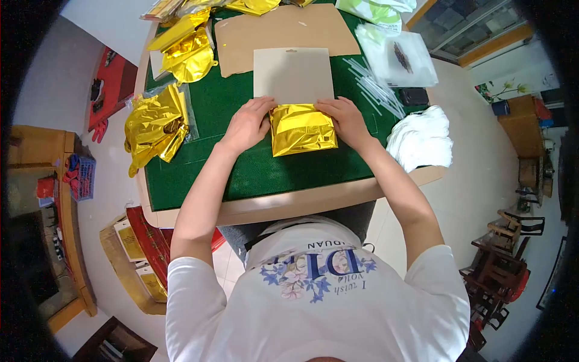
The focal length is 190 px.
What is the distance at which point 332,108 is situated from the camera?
1.198ft

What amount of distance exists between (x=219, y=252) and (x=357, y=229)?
1271mm

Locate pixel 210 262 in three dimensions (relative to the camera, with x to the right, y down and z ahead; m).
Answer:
(-0.149, 0.154, 0.292)

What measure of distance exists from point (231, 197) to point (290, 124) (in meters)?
0.211

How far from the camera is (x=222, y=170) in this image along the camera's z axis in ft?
1.055

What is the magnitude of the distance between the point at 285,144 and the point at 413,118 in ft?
1.143

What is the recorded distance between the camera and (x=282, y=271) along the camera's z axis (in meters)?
0.249

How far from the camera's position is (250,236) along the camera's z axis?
52.8 cm

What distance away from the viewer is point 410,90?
40.3cm

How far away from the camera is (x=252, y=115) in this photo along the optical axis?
0.344m

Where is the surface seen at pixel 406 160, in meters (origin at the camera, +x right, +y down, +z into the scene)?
(0.272, -0.044, 0.376)

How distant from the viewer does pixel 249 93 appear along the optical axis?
15.85 inches

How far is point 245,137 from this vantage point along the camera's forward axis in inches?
13.52

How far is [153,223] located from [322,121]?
1.675 feet

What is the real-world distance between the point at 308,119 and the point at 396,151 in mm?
227

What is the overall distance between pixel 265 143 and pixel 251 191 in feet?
0.373

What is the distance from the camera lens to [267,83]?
411 mm

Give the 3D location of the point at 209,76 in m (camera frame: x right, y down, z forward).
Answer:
(-0.212, -0.263, 0.391)
